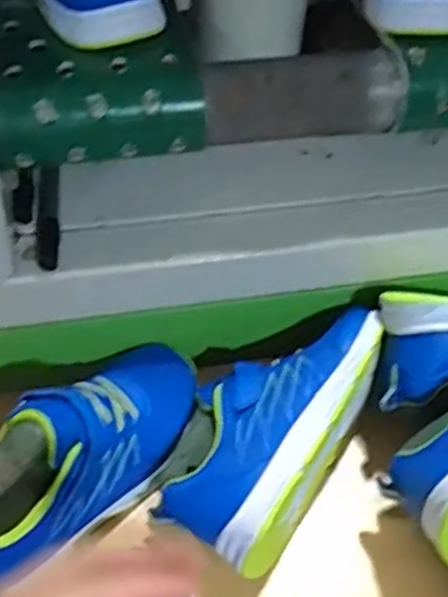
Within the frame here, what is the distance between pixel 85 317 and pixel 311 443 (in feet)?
0.631

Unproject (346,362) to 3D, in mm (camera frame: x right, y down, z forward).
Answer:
(88, 46, 532)

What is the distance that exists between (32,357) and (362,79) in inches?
12.93

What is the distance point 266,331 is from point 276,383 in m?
0.084

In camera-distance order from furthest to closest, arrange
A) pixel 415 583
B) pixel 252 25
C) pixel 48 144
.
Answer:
1. pixel 252 25
2. pixel 415 583
3. pixel 48 144

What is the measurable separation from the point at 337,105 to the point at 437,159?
151 millimetres

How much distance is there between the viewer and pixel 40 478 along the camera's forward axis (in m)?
0.462

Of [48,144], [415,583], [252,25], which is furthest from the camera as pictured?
[252,25]

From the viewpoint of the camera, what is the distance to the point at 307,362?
549 mm

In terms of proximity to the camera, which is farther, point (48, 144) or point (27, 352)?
point (27, 352)

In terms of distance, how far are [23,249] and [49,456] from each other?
0.515ft

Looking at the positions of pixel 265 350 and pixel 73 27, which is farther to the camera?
pixel 265 350

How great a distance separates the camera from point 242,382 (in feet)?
1.805

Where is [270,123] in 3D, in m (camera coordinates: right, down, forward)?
(0.033, -0.123, 0.508)

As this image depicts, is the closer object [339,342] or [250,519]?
[250,519]

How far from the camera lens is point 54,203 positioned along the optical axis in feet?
1.805

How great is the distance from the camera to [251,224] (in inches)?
22.55

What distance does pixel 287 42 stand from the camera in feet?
2.022

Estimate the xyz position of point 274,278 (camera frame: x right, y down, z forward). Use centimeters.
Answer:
(3.9, -1.6, 56.8)

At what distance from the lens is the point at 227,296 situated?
57.3 centimetres

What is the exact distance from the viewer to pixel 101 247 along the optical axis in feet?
1.782

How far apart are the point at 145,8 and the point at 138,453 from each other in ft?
1.024

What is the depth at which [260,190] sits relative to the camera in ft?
1.941
